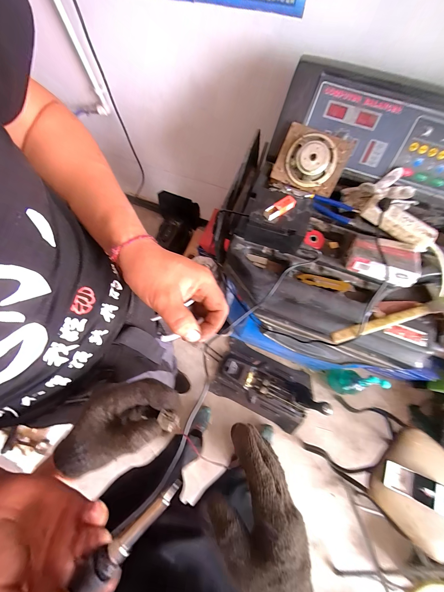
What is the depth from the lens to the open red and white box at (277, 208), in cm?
51.3
